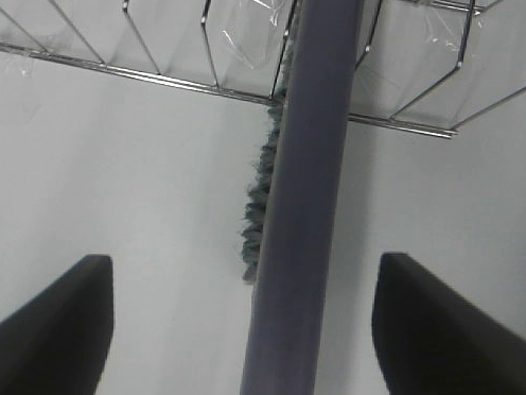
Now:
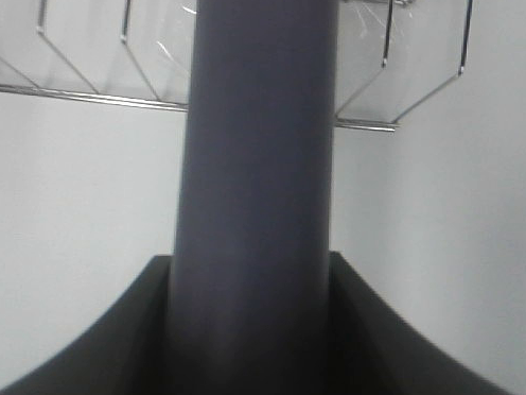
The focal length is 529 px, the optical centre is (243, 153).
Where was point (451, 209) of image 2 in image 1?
[503, 224]
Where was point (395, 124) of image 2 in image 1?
[452, 131]
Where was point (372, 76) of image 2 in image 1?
[434, 82]
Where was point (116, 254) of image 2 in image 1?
[163, 232]
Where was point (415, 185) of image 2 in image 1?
[468, 195]
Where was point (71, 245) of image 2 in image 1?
[121, 219]
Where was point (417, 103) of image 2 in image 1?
[478, 113]
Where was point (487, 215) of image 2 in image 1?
out of view
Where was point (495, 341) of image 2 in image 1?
out of view
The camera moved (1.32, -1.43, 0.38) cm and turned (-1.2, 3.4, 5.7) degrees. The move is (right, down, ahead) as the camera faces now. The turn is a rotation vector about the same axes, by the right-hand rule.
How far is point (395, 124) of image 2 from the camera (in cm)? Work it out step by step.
In image 1: (452, 131)
Lens distortion: small
Without the rotation = (452, 131) rotated by (1.2, -3.4, -5.7) degrees = (413, 102)
Disparity in y = 102 − 124 = -22 px
Pixels from centre = 102 − 153 = -51 px
Depth = (focal length × move down − pixels from centre × move ahead) / disparity = (529 × (-1.43) − (-51) × 0.38) / (-22) = (-756.47 − (-19.38)) / (-22) = -737.09 / (-22) = 33.5 cm
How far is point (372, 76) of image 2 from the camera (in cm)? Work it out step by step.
In image 1: (434, 82)
Lens distortion: small
Without the rotation = (434, 82) rotated by (1.2, -3.4, -5.7) degrees = (391, 55)
Disparity in y = 55 − 76 = -21 px
Pixels from centre = 55 − 153 = -98 px
Depth = (focal length × move down − pixels from centre × move ahead) / disparity = (529 × (-1.43) − (-98) × 0.38) / (-21) = (-756.47 − (-37.24)) / (-21) = -719.23 / (-21) = 34.2 cm
